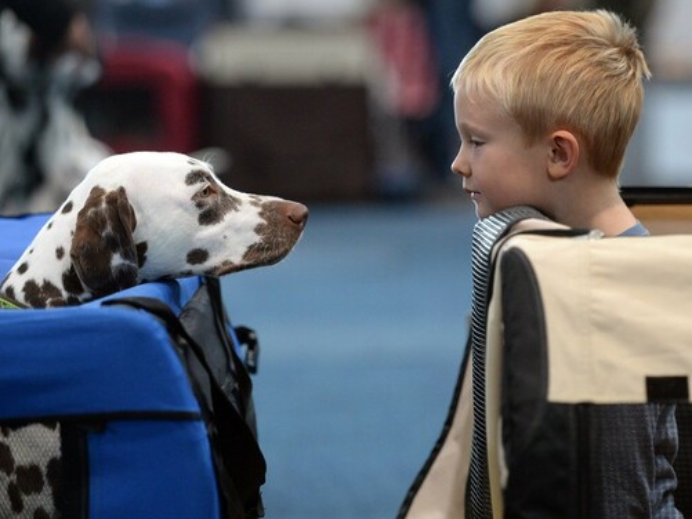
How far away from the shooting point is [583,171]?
18.8ft

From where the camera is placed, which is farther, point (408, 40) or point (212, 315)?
point (408, 40)

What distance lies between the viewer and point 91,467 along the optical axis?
4679 mm

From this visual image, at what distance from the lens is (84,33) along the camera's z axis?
12572 millimetres

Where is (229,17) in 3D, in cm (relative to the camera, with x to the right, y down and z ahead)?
(-123, -257, 3164)

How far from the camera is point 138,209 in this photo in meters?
5.89

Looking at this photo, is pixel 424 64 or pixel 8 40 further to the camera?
pixel 424 64

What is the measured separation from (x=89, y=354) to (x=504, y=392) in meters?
0.66

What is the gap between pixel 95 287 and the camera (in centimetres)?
568

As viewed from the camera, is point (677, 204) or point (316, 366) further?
point (316, 366)

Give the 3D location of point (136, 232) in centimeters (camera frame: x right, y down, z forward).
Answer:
(-41, -5, 589)

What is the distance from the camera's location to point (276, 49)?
27037 mm

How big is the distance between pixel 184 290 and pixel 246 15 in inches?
1028

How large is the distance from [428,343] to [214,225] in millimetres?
7486

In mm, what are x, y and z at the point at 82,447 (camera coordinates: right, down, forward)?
(-412, 294, 4656)

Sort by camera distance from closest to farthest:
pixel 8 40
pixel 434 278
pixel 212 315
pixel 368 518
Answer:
1. pixel 212 315
2. pixel 368 518
3. pixel 8 40
4. pixel 434 278

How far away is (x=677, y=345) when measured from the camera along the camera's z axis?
4.74 meters

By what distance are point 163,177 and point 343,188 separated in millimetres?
20244

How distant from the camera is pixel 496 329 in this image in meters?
4.87

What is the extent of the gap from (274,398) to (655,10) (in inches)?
489

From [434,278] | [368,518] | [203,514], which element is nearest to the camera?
[203,514]

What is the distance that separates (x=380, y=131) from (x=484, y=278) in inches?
891

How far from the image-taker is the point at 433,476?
5874mm
